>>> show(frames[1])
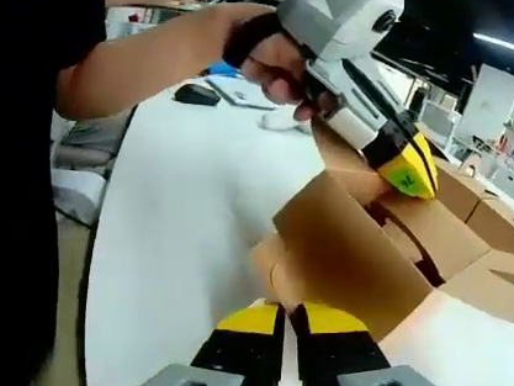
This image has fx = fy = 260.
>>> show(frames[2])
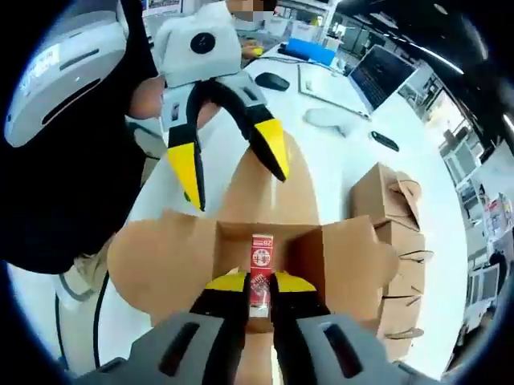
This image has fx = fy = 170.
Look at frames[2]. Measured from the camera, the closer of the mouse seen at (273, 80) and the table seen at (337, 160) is the table.
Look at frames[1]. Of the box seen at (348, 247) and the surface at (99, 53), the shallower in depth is the box seen at (348, 247).
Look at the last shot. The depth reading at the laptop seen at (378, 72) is 37.6 cm.
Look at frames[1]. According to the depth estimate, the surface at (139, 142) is 31.0 cm from the camera.
